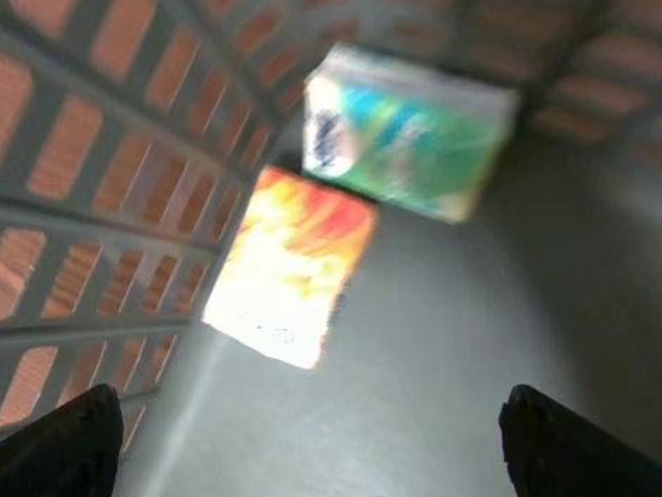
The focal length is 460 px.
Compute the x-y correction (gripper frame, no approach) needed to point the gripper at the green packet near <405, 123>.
You'd move 37 millimeters right and 41 millimeters up.
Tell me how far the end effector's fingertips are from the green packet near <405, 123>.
Something like 112 millimeters.
